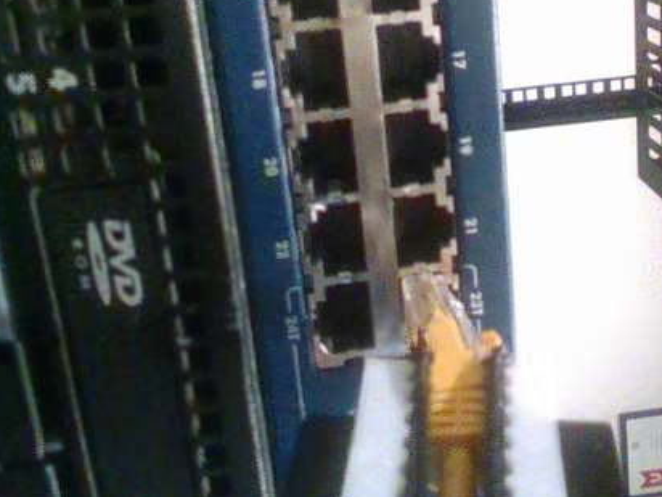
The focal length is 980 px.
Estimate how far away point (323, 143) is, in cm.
15.5
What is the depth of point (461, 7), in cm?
15.2
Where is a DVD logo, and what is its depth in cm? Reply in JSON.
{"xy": [111, 245], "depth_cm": 14.2}
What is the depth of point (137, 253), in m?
0.14
